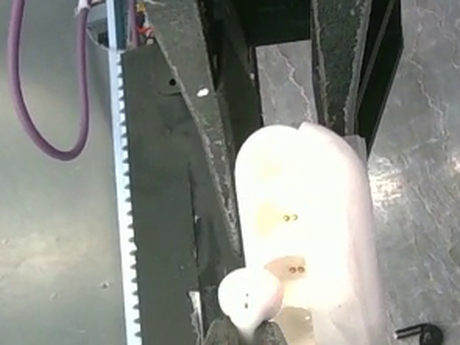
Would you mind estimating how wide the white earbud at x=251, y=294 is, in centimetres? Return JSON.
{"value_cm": 1.4}
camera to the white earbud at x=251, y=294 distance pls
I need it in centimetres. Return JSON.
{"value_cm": 14.2}
